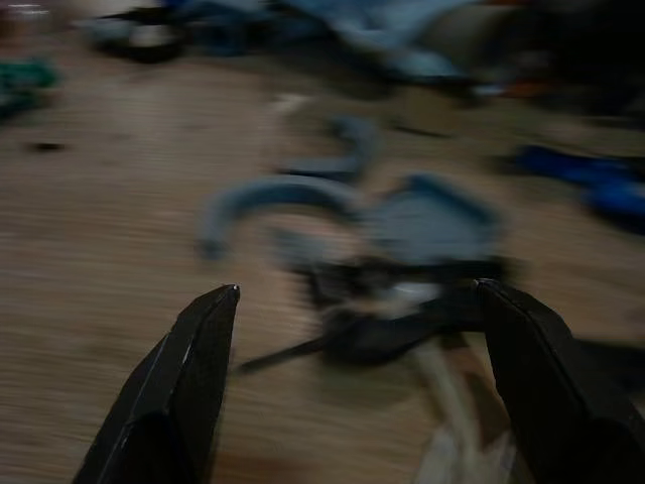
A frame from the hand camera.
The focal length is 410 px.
Q: Estimate the camera's range to point 524,449.
A: 80 millimetres
Q: the depth at point 544,308?
A: 88 millimetres
Q: From where this photo was taken, how far away is point 195,366?
A: 77 millimetres
Q: distance point 165,375 and point 527,367
A: 69 millimetres
